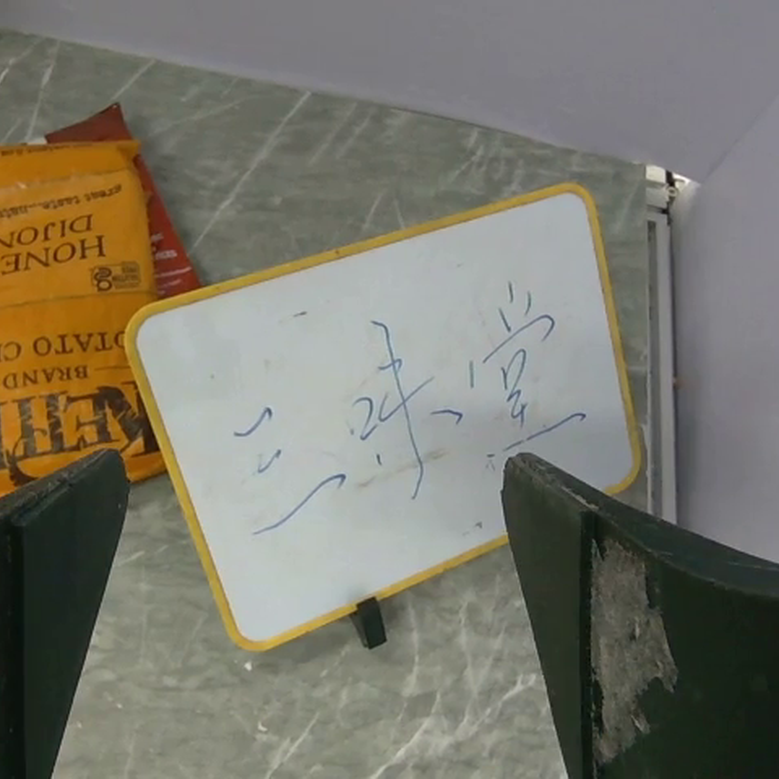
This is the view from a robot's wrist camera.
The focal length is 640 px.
1. How far from the tips of my gripper is the orange chips bag @ column 31, row 239?
(A) 0.402 metres
(B) 0.266 metres
(C) 0.177 metres
(D) 0.605 metres
(A)
